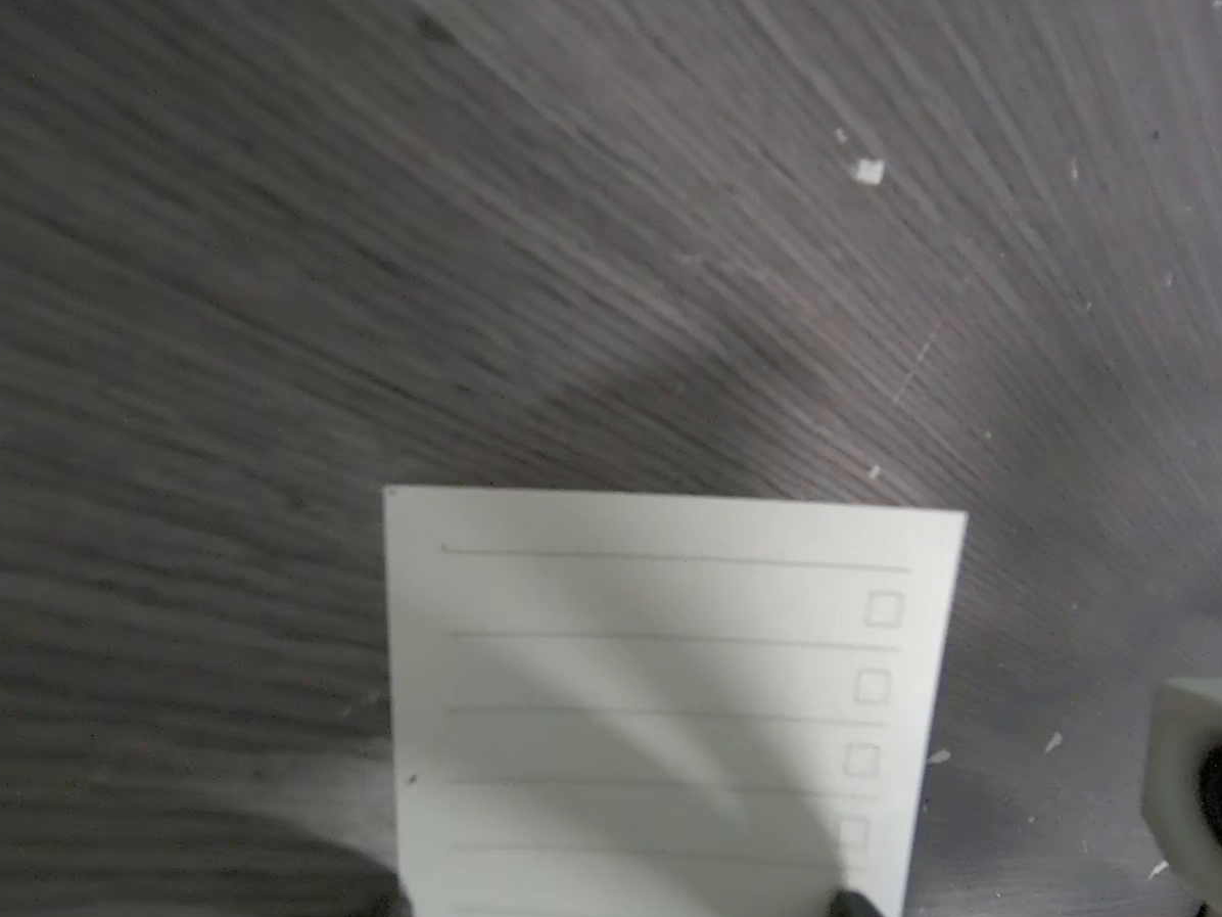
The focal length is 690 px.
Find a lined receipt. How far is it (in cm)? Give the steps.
Pixel: (658, 721)
Edge pixels: (396, 835), (912, 835)
Size in pixels = 912 - 396 = 516 px
Real size: about 6.9 cm
Distance from the camera = focal length * real size / size in pixels = 690 * 6.9 / 516 = 9.2 cm
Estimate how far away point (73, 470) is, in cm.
5.6
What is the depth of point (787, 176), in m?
0.086
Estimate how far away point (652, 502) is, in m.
0.086
